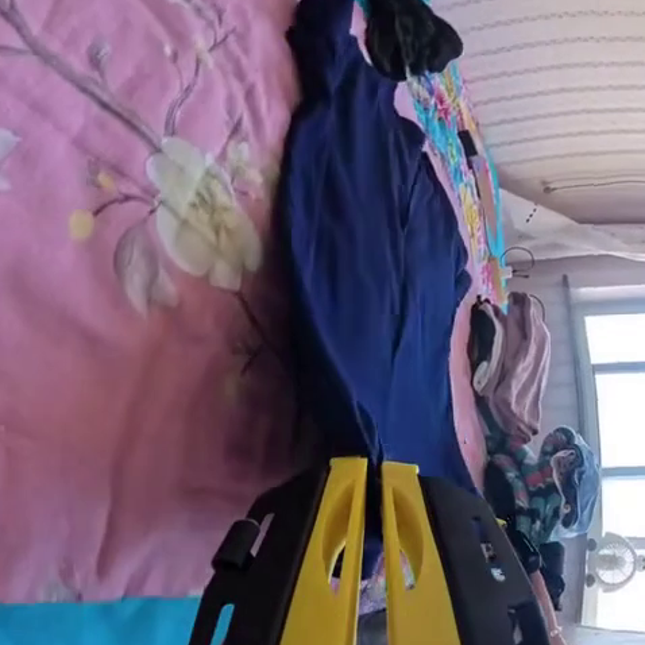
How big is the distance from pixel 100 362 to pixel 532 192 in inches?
101.77

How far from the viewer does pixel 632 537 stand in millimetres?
1336

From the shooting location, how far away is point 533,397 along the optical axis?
2.977 ft

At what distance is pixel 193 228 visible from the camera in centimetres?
23.9

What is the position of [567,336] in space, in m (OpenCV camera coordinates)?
(1.442, -0.006, 2.003)

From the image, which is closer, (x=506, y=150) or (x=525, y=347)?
(x=525, y=347)

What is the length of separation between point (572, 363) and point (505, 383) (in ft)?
4.815

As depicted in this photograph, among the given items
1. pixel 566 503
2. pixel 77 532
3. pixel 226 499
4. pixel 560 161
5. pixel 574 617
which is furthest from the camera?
pixel 560 161

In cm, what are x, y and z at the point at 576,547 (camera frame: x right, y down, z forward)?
(129.1, 104.8, 138.1)

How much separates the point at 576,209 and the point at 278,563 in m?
2.755

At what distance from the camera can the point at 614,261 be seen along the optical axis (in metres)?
2.026

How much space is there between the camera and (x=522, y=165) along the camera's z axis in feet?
6.755

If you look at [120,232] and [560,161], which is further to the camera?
[560,161]

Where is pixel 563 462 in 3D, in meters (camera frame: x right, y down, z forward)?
(0.601, 0.313, 0.775)

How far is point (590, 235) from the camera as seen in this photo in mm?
2006

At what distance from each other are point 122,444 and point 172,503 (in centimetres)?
4.7

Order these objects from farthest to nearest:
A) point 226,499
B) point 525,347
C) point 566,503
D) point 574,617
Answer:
point 574,617, point 525,347, point 566,503, point 226,499

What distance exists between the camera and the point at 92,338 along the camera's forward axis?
0.173 metres

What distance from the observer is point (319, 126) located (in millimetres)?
369

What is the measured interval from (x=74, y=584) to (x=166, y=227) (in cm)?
19.7

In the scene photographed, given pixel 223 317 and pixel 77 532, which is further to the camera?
pixel 223 317

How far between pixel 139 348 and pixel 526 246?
2528 millimetres

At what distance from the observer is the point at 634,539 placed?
1319 mm
